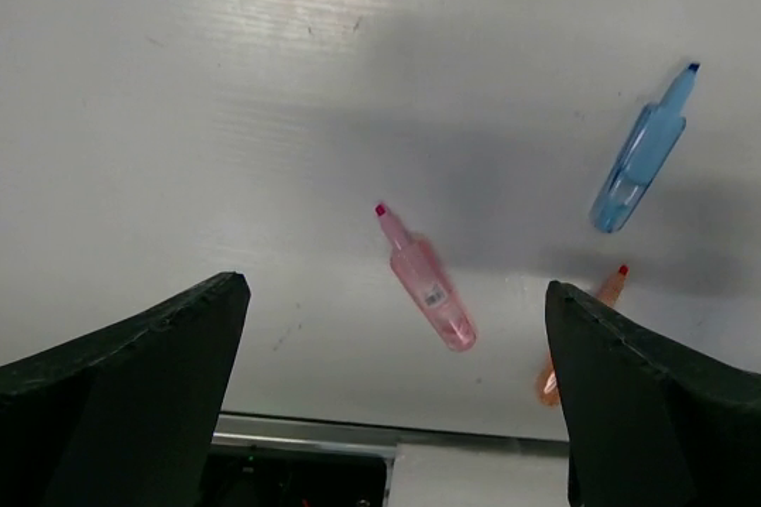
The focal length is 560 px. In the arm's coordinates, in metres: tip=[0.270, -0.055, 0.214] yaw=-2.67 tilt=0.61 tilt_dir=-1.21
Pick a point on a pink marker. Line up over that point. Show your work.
Pink marker: pixel (417, 267)
Where the gripper would land: (382, 165)
Offset right in the picture ≈ 0.022 m
Offset up in the picture ≈ -0.065 m
Picture right, in the arm's axes = (cos(yaw), sin(yaw)) = (cos(-2.67), sin(-2.67)) = (-0.891, -0.454)
Picture up, in the arm's axes = (-sin(yaw), cos(yaw)) = (0.454, -0.891)
Move = offset right × picture right + offset up × picture up = 0.022 × (-0.891, -0.454) + (-0.065) × (0.454, -0.891) = (-0.049, 0.048) m
Goal = tip + move = (0.270, -0.055) + (-0.049, 0.048) = (0.221, -0.007) m
Length of the move = √((-0.049)² + 0.048²) = 0.069 m
Lined up before the move (within 0.02 m)? 0.069 ≥ 0.02, so no
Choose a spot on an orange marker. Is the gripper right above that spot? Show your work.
Orange marker: pixel (614, 278)
Where the gripper would land: (382, 165)
Offset right in the picture ≈ 0.156 m
Offset up in the picture ≈ -0.077 m
Picture right, in the arm's axes = (cos(yaw), sin(yaw)) = (cos(-2.67), sin(-2.67)) = (-0.891, -0.454)
Picture up, in the arm's axes = (-sin(yaw), cos(yaw)) = (0.454, -0.891)
Move = offset right × picture right + offset up × picture up = 0.156 × (-0.891, -0.454) + (-0.077) × (0.454, -0.891) = (-0.174, -0.002) m
Goal = tip + move = (0.270, -0.055) + (-0.174, -0.002) = (0.096, -0.057) m
Length of the move = √((-0.174)² + (-0.002)²) = 0.174 m
Lined up (within 0.02 m)? 0.174 ≥ 0.02, so no
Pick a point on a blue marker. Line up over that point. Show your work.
Blue marker: pixel (658, 129)
Where the gripper would land: (382, 165)
Offset right in the picture ≈ 0.167 m
Offset up in the picture ≈ 0.024 m
Picture right, in the arm's axes = (cos(yaw), sin(yaw)) = (cos(-2.67), sin(-2.67)) = (-0.891, -0.454)
Picture up, in the arm's axes = (-sin(yaw), cos(yaw)) = (0.454, -0.891)
Move = offset right × picture right + offset up × picture up = 0.167 × (-0.891, -0.454) + 0.024 × (0.454, -0.891) = (-0.138, -0.097) m
Goal = tip + move = (0.270, -0.055) + (-0.138, -0.097) = (0.132, -0.152) m
Length of the move = √((-0.138)² + (-0.097)²) = 0.169 m
Lined up before the move (within 0.02 m)? 0.169 ≥ 0.02, so no
